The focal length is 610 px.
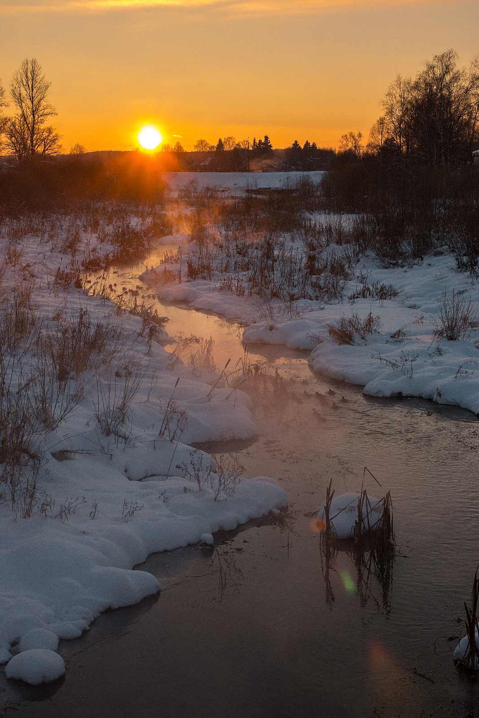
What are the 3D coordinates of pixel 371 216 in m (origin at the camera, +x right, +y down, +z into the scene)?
(3.73, -4.00, 17.17)

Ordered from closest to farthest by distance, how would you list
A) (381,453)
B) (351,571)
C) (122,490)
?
1. (351,571)
2. (122,490)
3. (381,453)

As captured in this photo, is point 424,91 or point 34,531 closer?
point 34,531

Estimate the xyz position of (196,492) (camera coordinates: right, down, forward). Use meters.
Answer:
(-0.32, 1.00, 4.55)

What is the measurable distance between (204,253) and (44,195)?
398 inches

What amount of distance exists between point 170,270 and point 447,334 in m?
7.88

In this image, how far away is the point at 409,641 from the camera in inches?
123

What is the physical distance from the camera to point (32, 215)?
20219mm

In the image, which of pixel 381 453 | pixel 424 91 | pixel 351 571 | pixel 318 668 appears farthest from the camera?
pixel 424 91

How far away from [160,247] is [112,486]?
16.0 metres

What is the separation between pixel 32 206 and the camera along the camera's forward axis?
21.5m

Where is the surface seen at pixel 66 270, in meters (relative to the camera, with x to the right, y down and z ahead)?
(-3.86, -1.98, 13.62)

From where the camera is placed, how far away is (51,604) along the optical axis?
3.31m

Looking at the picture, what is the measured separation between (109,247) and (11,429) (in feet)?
46.7

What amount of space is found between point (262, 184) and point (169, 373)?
1905 inches

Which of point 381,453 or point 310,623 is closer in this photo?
point 310,623

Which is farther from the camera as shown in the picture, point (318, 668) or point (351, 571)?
point (351, 571)

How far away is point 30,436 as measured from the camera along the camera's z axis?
15.4ft

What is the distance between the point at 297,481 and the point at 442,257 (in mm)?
10465

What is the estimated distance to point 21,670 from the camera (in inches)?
114

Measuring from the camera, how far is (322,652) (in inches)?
120

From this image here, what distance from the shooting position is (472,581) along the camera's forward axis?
3.57m

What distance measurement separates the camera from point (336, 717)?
266 centimetres
